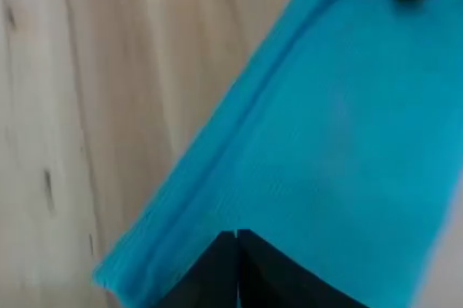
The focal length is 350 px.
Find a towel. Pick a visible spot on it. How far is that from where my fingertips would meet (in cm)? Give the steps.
Where the fingertips would meet: at (233, 246), depth ≈ 11.0 cm
Towel: at (321, 163), depth ≈ 15.3 cm
Forward = object depth - fingertip depth = 15.3 - 11.0 = 4.3 cm
Right of the fingertips ≈ 4.3 cm
Down from the fingertips ≈ -2.9 cm
Straight-line distance = √(forward² + right² + down²) = √(4.3² + 4.3² + (-2.9)²) = 6.7 cm
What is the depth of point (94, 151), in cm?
14.1
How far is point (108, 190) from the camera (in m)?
0.14
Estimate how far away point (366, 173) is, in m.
0.15
